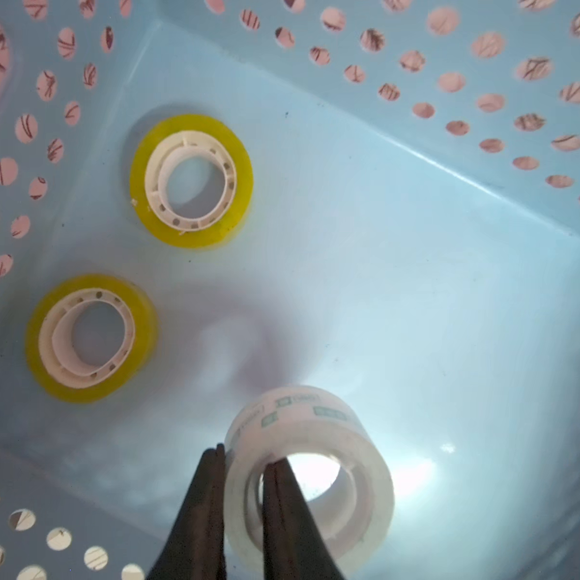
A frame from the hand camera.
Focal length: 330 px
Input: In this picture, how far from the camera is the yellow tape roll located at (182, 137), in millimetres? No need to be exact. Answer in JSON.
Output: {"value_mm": 134}
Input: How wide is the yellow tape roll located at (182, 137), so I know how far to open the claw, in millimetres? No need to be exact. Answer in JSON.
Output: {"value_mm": 50}
